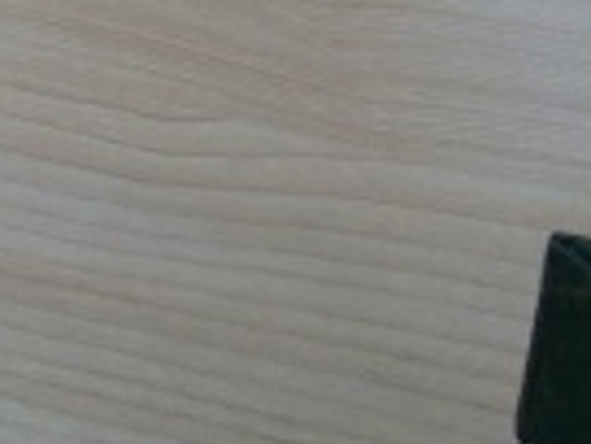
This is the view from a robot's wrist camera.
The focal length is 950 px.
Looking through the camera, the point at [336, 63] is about 220 mm away.
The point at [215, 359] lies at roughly 164 mm from the camera.
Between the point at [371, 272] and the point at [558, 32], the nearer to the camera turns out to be the point at [371, 272].
